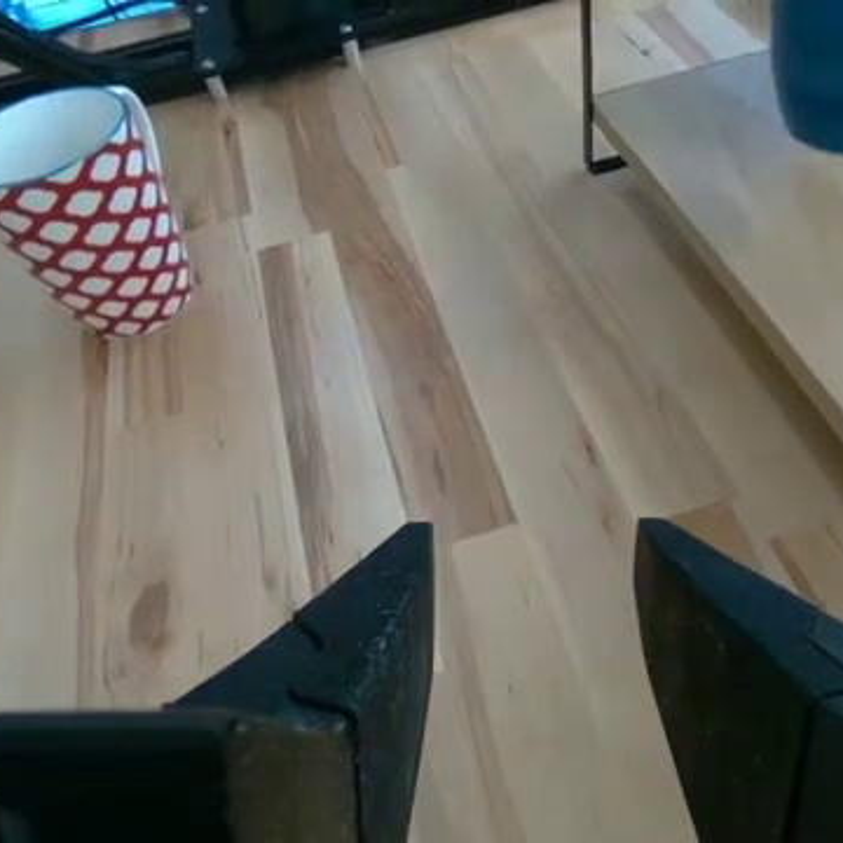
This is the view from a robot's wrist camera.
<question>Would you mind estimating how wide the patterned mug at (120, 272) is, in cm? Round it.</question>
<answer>8</answer>
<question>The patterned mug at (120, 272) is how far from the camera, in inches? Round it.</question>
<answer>15</answer>
